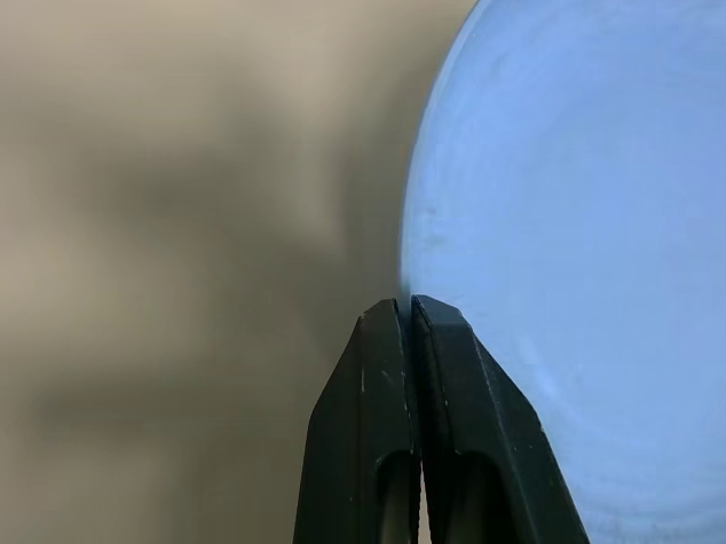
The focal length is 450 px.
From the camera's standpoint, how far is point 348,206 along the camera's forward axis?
12.8 centimetres

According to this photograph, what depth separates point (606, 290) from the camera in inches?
4.92

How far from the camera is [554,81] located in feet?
0.406

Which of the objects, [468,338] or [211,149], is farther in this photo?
[211,149]

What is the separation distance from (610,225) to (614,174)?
0.015 meters

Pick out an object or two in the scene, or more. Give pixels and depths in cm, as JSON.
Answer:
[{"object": "blue plate", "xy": [568, 260], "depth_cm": 12.2}]

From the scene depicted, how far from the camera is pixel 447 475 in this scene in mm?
63

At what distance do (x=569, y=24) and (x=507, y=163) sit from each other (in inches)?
1.70

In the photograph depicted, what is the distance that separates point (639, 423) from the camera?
13.1 centimetres

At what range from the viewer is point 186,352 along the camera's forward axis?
10.3cm

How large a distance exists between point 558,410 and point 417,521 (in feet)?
0.233

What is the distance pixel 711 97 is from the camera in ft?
0.467

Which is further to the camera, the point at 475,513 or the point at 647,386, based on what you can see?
the point at 647,386

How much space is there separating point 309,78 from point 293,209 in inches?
1.72

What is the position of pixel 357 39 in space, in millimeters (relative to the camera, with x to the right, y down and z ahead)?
(-2, -73, 141)

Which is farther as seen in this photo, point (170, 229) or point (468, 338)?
point (170, 229)

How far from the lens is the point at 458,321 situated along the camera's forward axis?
8.1 cm

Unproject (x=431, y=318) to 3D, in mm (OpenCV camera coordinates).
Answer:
(12, 8, 81)
